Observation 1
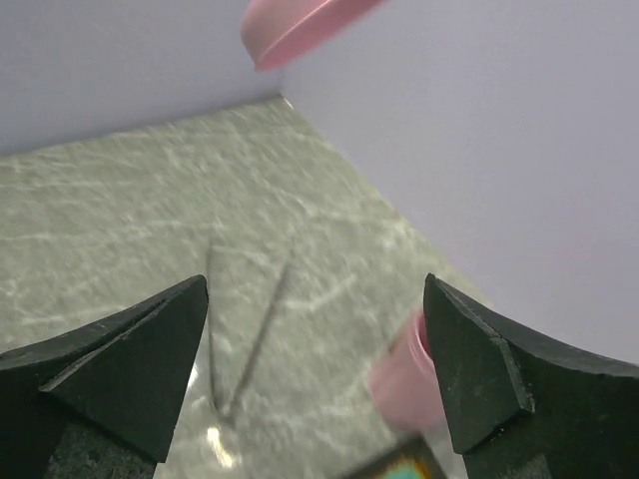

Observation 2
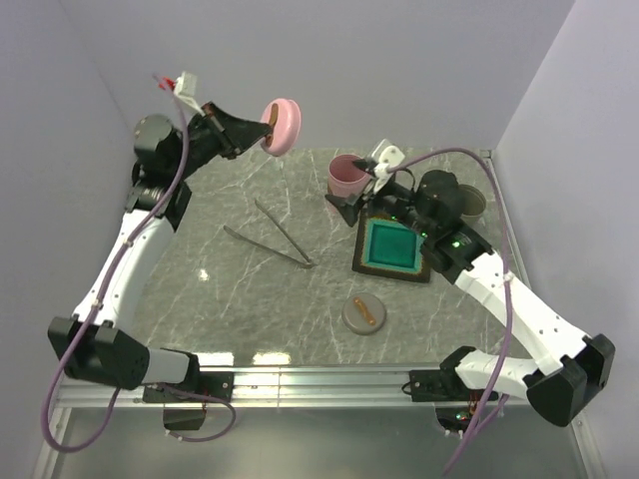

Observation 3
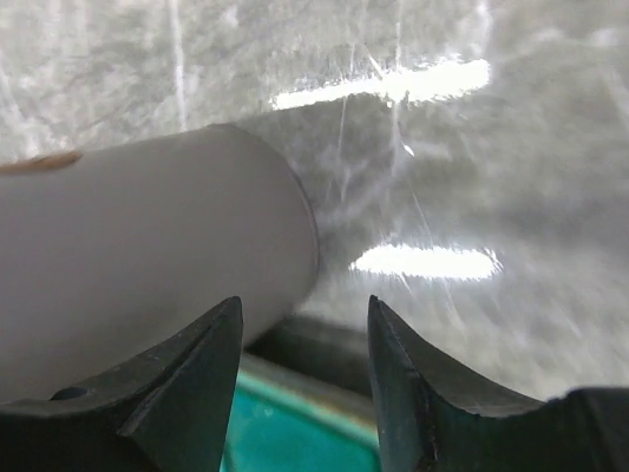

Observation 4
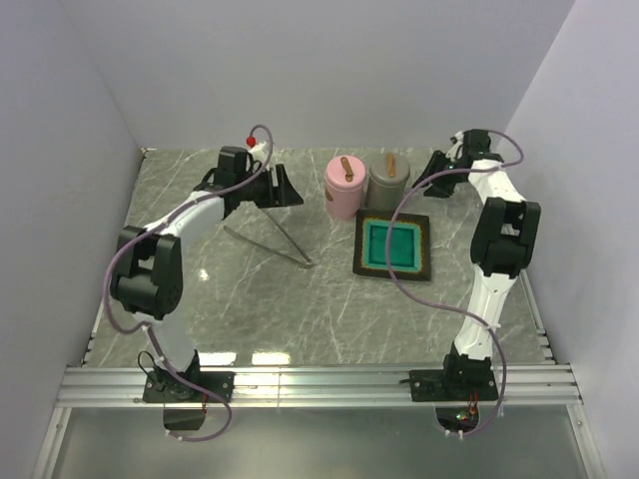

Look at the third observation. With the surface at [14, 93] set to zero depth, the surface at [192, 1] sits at -11.9 centimetres.
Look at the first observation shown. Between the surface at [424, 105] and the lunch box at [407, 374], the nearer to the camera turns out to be the lunch box at [407, 374].
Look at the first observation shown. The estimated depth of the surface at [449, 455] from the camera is 47.8 centimetres.
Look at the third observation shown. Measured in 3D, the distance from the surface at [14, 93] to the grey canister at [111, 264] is 26.2 centimetres.
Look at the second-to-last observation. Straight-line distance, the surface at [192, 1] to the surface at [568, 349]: 21.0 centimetres.
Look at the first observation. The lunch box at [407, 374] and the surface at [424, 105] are 42.1 centimetres apart.
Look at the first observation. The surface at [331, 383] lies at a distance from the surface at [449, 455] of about 16.7 centimetres.
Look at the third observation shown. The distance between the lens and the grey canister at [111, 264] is 14.1 centimetres.
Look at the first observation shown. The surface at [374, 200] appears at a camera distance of 74.7 centimetres.
